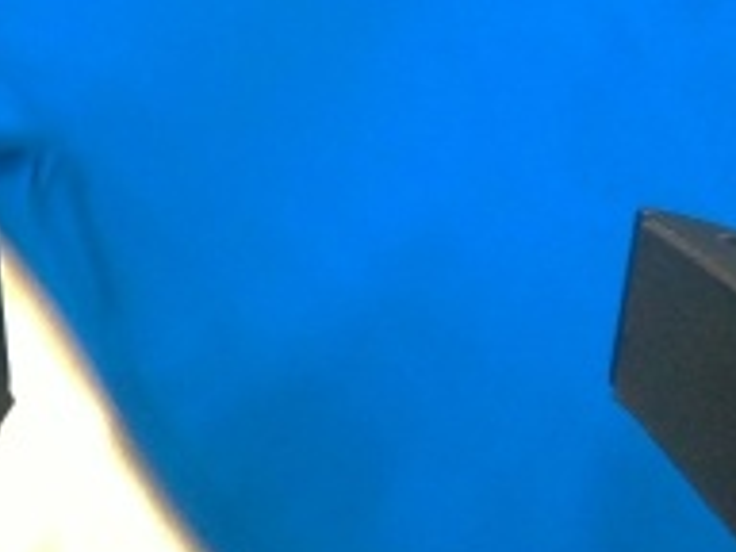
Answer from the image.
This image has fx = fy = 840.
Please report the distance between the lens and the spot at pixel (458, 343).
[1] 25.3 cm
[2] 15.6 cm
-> 2
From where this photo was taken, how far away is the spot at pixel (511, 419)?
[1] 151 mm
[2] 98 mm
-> 1
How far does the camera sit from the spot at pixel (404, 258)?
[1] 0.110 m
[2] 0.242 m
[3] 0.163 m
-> 3
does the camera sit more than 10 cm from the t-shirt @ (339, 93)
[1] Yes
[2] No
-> 1
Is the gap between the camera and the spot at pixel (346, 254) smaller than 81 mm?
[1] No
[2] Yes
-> 1
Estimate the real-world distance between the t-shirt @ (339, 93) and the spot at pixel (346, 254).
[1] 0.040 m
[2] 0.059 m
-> 1
